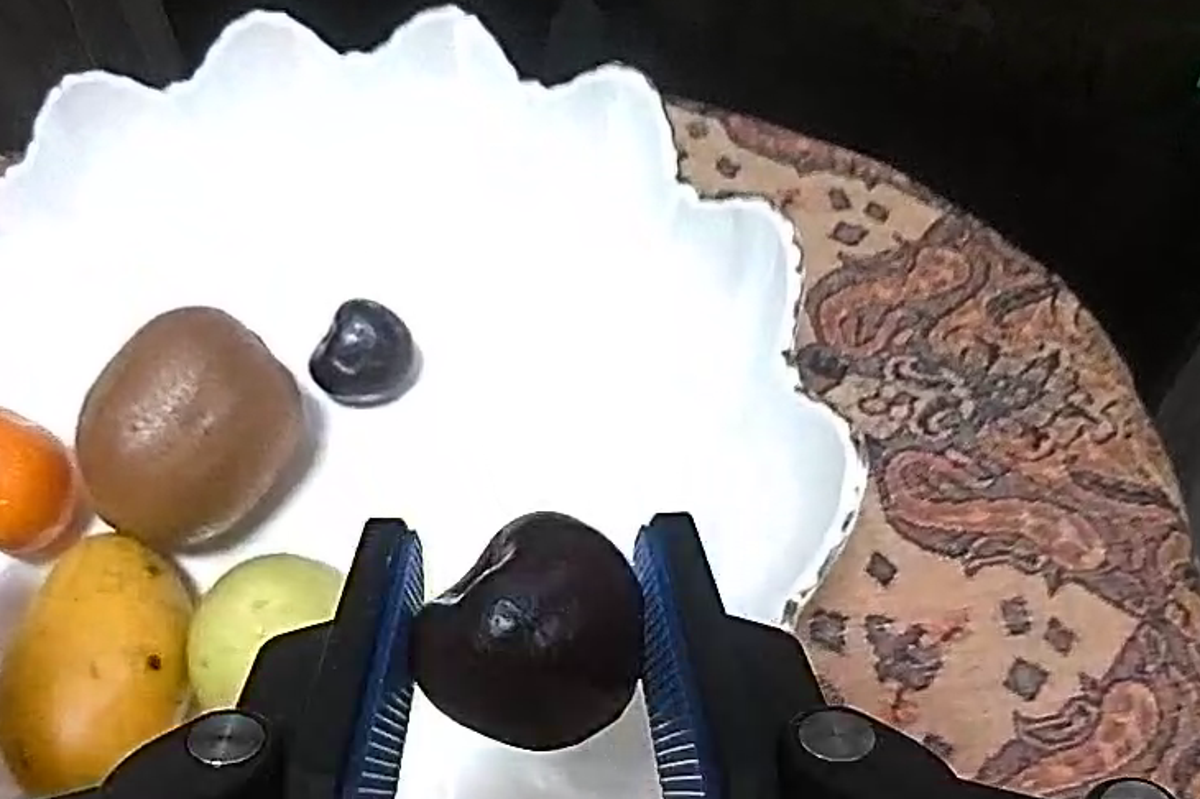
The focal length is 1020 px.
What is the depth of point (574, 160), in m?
0.28
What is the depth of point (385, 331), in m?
0.28
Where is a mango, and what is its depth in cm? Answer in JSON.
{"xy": [92, 681], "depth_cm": 20.8}
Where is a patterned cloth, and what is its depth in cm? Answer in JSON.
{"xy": [988, 398], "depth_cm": 27.5}
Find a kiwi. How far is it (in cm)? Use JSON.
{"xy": [191, 426], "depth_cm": 23.9}
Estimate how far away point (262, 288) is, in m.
0.31
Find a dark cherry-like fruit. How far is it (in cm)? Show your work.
Position in the image: (364, 369)
Edges: (342, 405), (395, 312)
Span in pixels = √((395 - 342)² + (405 - 312)²) = 107 px
True span ≈ 3.0 cm
Depth = focal length · true span / span in pixels = 1020 · 3.0 / 107 = 28.6 cm
